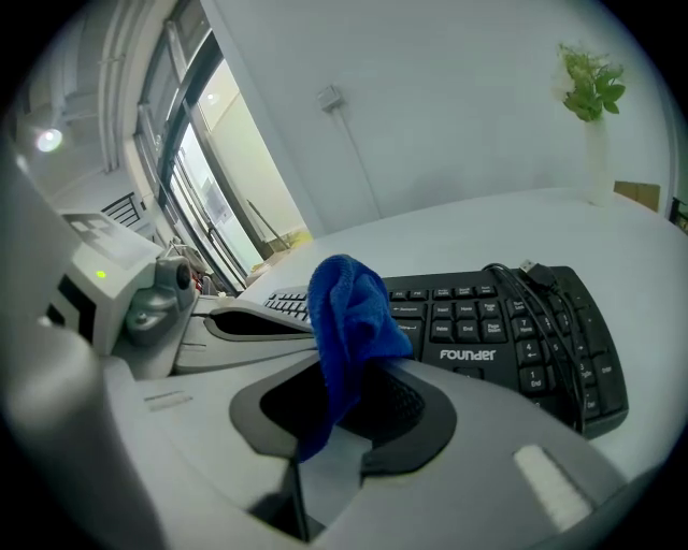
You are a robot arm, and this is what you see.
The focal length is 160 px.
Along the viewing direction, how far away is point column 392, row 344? 9.1cm.
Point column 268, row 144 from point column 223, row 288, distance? 290.4cm.
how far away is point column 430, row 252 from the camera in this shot 25.3cm.
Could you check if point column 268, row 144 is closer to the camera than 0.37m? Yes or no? No.
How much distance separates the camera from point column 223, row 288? 257.4cm.
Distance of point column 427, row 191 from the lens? 52.6cm.
